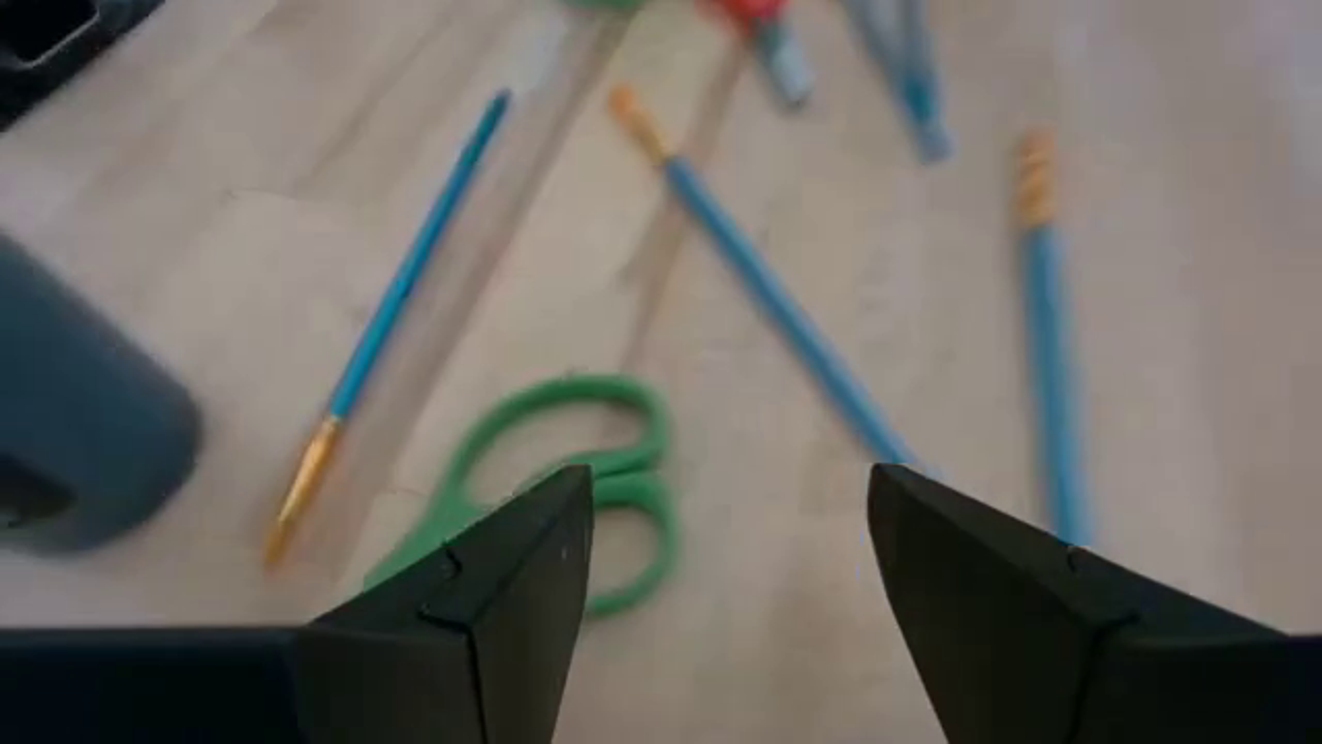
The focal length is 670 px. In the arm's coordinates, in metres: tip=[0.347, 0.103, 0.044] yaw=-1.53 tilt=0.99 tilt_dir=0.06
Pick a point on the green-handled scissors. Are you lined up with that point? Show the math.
Green-handled scissors: at (626, 492)
Spot straight below the gripper: (717, 578)
Gap right in the picture ~ -0.019 m
Gap up in the picture ~ 0.019 m
Picture right, in the arm's axes = (cos(yaw), sin(yaw)) = (cos(-1.53), sin(-1.53)) = (0.041, -0.999)
Picture up, in the arm's axes = (-sin(yaw), cos(yaw)) = (0.999, 0.041)
Move = gap right * picture right + gap up * picture up = -0.019 * (0.041, -0.999) + 0.019 * (0.999, 0.041) = (0.018, 0.020) m
New position = tip + move = (0.347, 0.103) + (0.018, 0.020) = (0.365, 0.123) m
Length of the move = sqrt(0.018**2 + 0.020**2) = 0.027 m
Lined up (within 0.02 m)? 0.027 >= 0.02, so no
